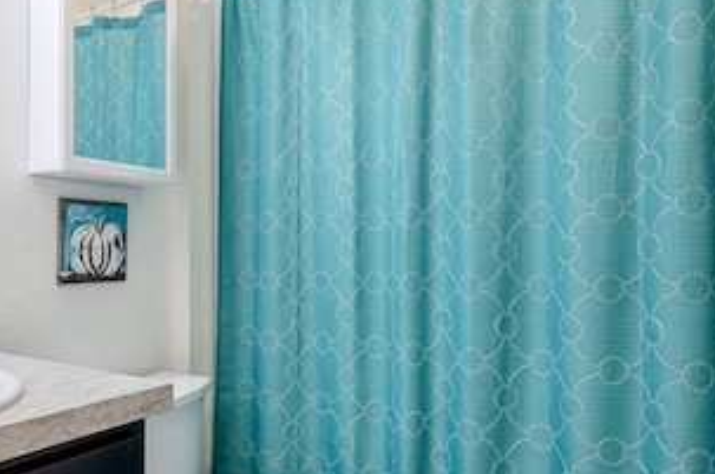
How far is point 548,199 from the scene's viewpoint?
141 centimetres

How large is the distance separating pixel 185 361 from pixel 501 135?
0.99 metres

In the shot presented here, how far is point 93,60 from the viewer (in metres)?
1.25

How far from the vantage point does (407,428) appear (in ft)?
4.85

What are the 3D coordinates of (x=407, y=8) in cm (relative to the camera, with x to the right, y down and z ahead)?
(9, -53, 150)

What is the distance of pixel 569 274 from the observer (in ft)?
4.51

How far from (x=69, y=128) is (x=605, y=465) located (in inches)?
49.7

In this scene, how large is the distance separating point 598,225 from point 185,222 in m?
1.00

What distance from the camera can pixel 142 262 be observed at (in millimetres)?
1535

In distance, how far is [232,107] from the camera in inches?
67.4

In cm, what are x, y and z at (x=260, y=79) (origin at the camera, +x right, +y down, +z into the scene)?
(-28, -44, 167)

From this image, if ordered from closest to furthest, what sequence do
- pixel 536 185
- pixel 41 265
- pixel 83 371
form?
1. pixel 83 371
2. pixel 41 265
3. pixel 536 185

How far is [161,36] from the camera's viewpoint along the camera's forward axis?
57.2 inches

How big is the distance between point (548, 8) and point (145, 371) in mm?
1268

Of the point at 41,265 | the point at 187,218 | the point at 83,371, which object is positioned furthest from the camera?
the point at 187,218

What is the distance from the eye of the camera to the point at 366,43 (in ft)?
5.18

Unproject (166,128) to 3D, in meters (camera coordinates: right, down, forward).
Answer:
(-0.48, -0.27, 1.44)

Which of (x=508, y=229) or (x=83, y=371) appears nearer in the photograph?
(x=83, y=371)

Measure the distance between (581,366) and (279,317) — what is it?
2.28 feet

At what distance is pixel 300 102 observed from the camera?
1629mm

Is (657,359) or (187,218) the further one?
(187,218)

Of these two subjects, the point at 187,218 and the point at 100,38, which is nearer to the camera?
the point at 100,38

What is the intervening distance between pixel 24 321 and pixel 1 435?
66cm
